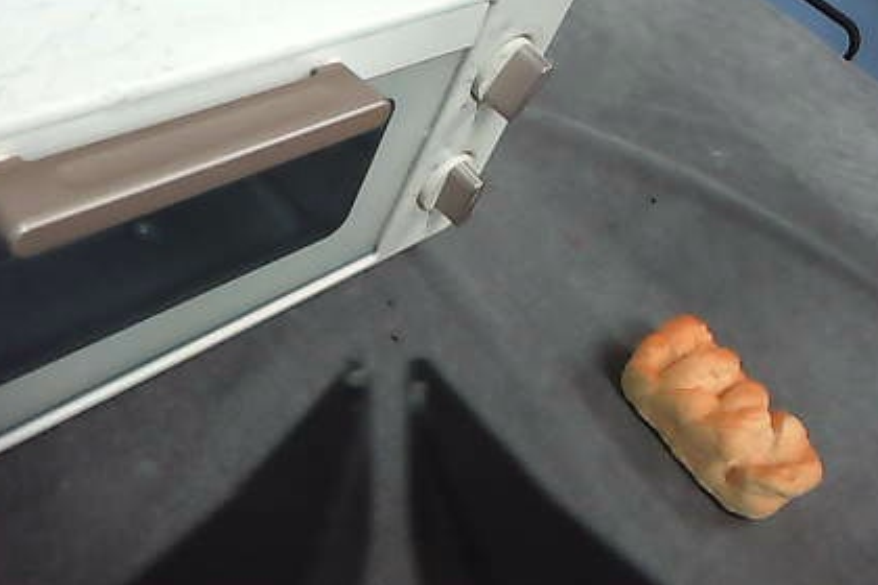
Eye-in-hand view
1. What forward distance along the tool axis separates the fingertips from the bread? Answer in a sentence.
Looking down the gripper's axis, the fingertips are behind the bread by 297 mm.
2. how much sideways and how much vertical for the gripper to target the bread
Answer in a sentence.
The horizontal and vertical correction to target the bread is 164 mm right and 215 mm down.
